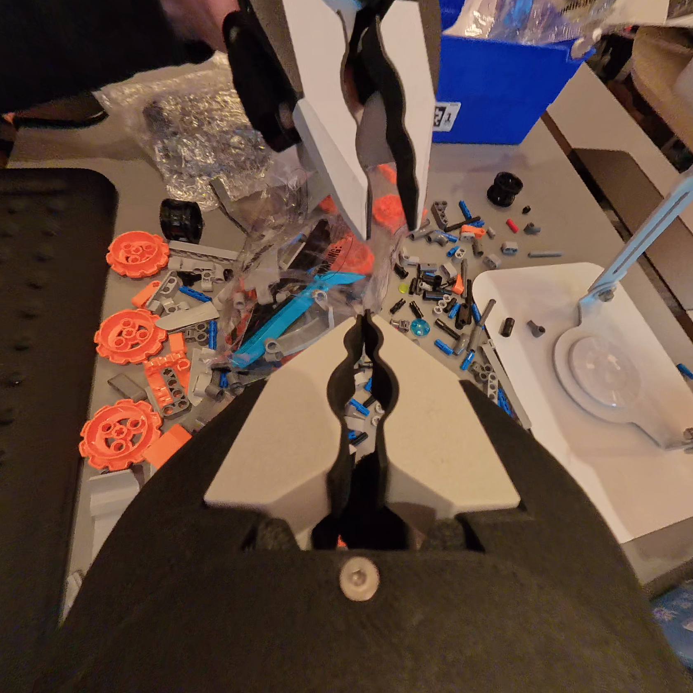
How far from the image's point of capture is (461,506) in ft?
0.20

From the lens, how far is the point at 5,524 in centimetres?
16.4

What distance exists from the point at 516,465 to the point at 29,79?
345 millimetres

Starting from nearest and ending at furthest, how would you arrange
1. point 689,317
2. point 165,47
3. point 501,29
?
point 165,47, point 689,317, point 501,29

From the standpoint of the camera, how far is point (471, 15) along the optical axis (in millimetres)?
365

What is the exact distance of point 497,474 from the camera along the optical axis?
6.7 centimetres

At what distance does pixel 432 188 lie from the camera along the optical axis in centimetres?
35.1

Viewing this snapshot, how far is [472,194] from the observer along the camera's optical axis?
35.6 centimetres

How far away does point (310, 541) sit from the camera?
18.7 cm

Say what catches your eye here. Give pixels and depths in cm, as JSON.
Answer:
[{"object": "black perforated mat", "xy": [31, 296], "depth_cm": 21.6}, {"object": "blue bin", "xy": [503, 89], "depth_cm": 33.8}]

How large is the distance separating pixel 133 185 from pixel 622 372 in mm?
438

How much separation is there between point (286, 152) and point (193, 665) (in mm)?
329

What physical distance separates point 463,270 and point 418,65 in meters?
0.17

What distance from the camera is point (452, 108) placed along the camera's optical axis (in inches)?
13.76

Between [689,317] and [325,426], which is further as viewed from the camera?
[689,317]

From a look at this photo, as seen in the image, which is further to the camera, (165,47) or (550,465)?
(165,47)

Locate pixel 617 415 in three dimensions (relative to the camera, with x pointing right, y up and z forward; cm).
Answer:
(21.2, -5.5, 24.8)

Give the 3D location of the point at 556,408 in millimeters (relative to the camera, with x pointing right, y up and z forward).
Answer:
(164, -48, 249)
